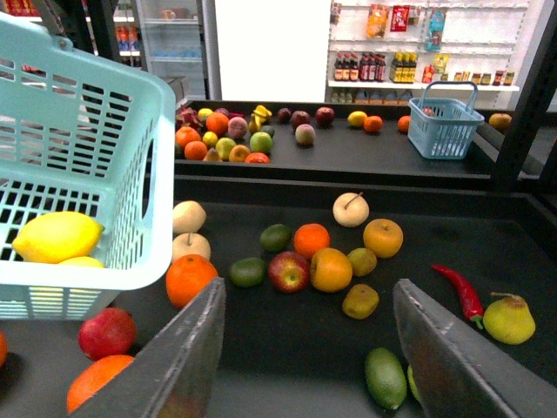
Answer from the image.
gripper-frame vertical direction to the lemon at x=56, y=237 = down
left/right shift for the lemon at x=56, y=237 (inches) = left: 11.1
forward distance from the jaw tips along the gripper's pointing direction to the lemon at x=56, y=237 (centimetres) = 27.4
